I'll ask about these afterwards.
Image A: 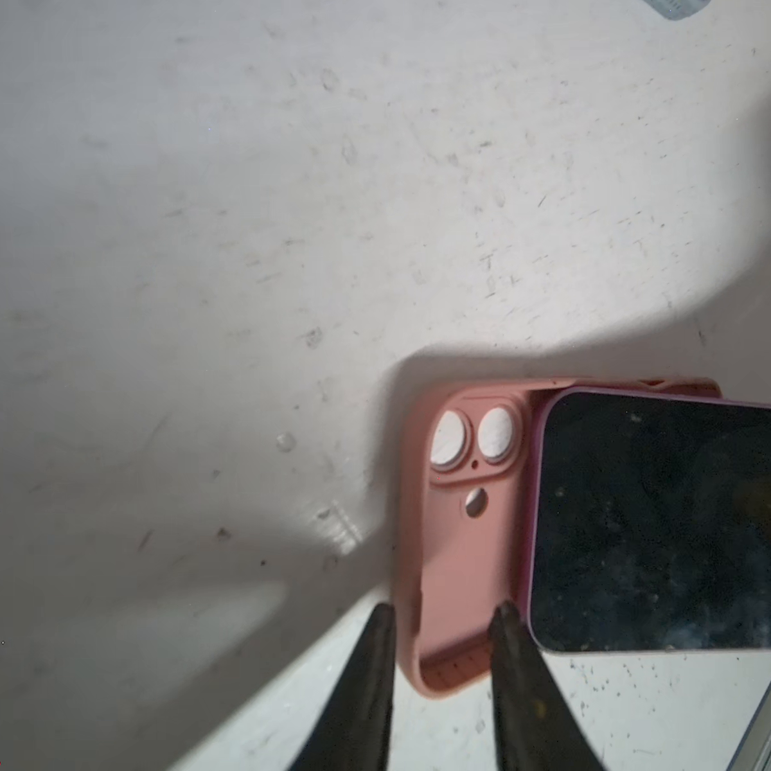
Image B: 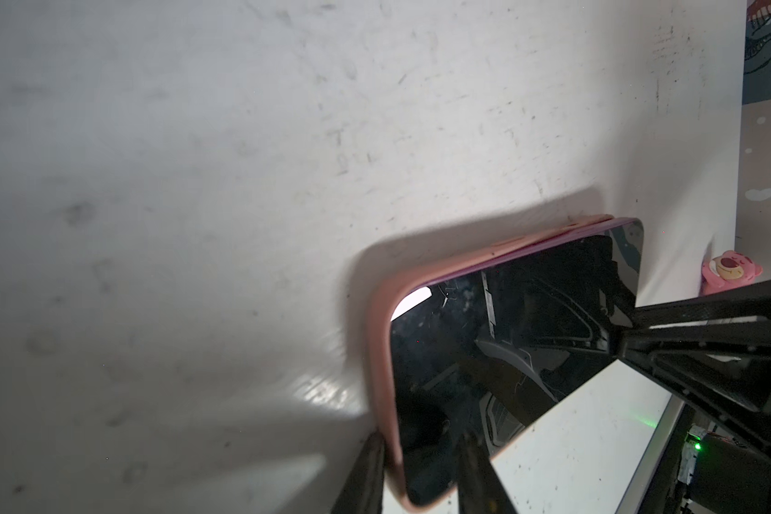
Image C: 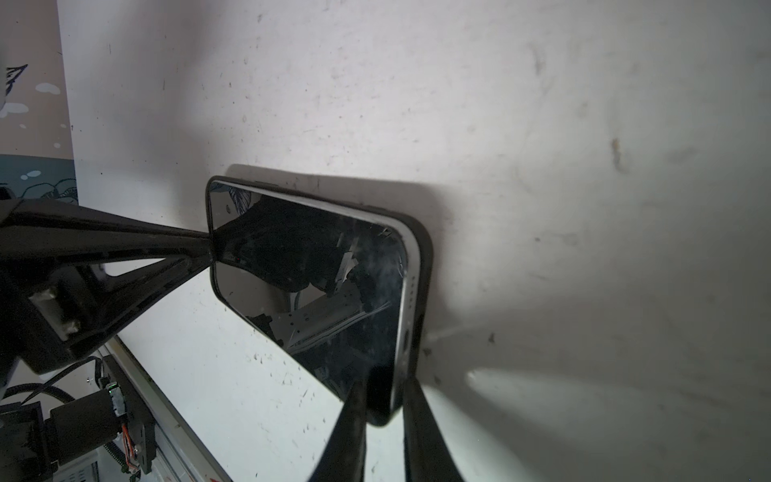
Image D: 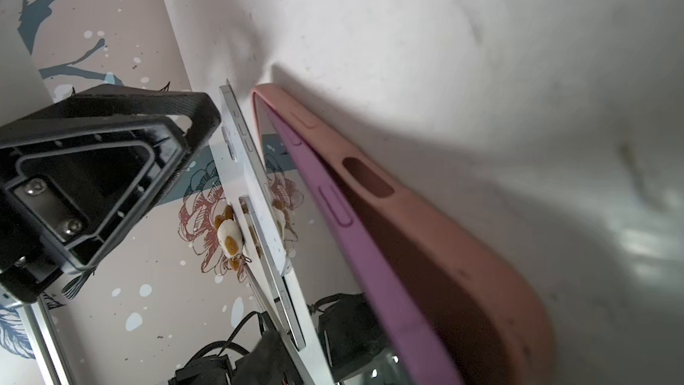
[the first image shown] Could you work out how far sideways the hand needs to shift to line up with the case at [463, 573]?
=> Right 7 mm.
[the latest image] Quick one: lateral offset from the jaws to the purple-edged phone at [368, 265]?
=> Right 4 mm.
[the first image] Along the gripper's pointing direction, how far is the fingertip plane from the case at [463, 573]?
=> 20 mm.
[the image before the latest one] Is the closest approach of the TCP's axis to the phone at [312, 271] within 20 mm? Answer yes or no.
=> No.
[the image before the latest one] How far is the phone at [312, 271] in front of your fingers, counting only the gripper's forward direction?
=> 31 mm.
